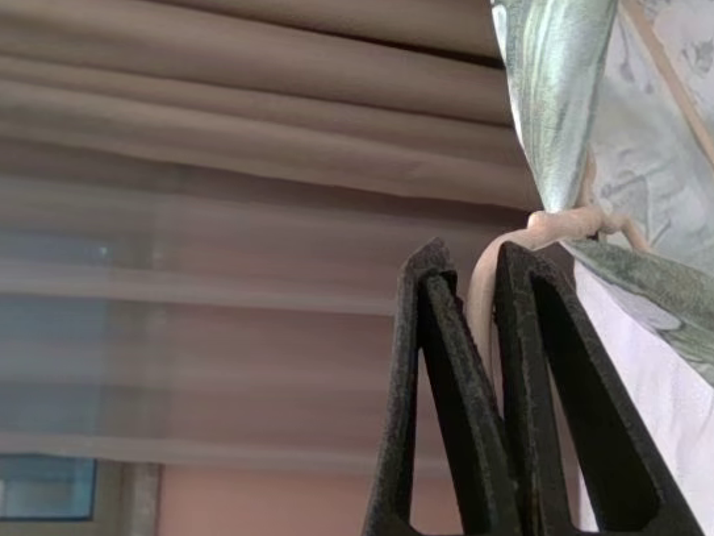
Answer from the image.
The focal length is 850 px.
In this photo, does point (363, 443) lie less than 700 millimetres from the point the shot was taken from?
no
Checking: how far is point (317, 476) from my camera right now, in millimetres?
It's roughly 1470 millimetres from the lens.
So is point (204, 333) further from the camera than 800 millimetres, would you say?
yes
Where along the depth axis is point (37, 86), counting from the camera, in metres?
Approximately 1.426 metres.
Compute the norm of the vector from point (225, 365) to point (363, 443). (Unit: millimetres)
Around 279 millimetres, point to point.
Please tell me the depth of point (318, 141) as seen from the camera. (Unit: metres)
The depth is 1.533 metres.
